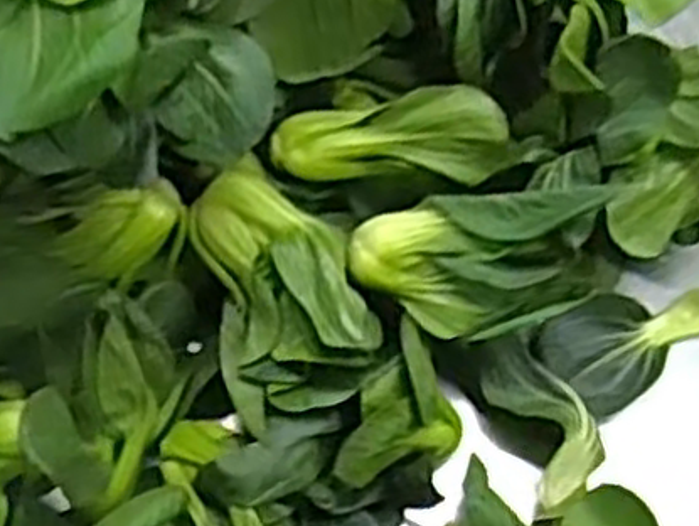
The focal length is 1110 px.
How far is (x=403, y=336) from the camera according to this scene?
45.1cm

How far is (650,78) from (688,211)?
72mm

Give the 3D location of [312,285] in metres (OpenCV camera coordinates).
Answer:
(-0.015, 0.009, 0.435)

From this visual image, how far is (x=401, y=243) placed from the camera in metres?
0.465

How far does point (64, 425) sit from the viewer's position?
1.328 feet

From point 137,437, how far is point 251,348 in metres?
0.062

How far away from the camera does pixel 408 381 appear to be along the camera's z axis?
44.0 centimetres

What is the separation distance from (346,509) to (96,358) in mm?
121

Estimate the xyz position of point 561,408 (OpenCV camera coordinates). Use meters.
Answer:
(0.092, 0.063, 0.478)

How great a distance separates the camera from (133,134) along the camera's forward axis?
409mm

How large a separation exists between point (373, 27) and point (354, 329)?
132mm

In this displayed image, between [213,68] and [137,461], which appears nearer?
[213,68]

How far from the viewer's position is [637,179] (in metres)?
0.483

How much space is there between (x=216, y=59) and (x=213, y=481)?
0.160 m

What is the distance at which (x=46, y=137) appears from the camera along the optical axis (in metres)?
0.366

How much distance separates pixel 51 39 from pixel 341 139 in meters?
0.144

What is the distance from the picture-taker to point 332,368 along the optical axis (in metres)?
0.443

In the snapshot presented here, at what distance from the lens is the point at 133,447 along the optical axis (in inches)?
17.91

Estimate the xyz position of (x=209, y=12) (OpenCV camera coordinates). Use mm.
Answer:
(-51, -89, 412)
